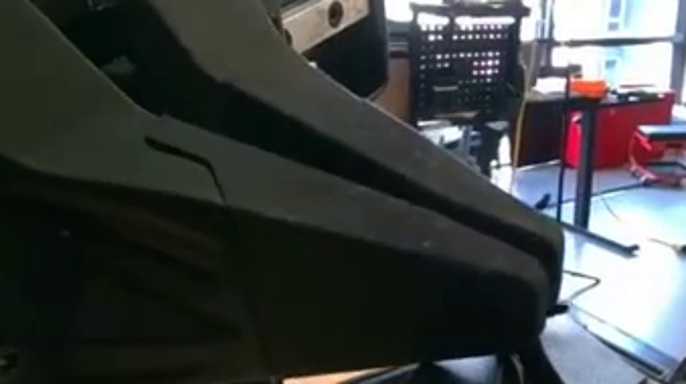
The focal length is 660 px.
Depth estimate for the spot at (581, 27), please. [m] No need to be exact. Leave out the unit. 4.6
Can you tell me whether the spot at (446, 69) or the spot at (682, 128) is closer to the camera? spot at (446, 69)
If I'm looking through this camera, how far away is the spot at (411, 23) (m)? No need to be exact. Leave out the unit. 2.2
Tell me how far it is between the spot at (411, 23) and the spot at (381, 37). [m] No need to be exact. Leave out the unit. 2.1
